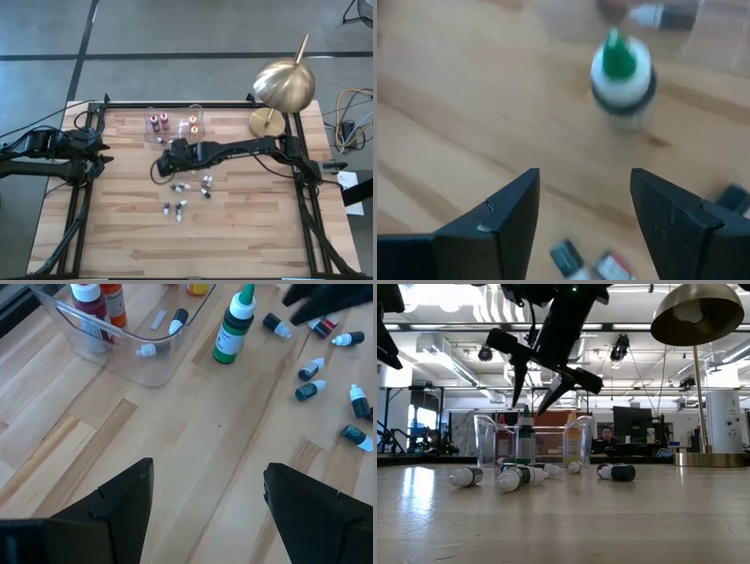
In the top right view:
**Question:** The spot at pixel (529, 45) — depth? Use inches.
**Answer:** 9.4 in

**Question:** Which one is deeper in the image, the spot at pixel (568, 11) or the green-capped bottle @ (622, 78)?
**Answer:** the spot at pixel (568, 11)

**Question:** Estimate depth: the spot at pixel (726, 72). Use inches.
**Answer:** 7.4 in

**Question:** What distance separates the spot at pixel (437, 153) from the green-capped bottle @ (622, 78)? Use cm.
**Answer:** 21.3 cm

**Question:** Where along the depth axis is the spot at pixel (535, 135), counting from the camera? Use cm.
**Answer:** 22.7 cm

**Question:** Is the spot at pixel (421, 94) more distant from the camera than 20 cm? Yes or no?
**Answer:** yes

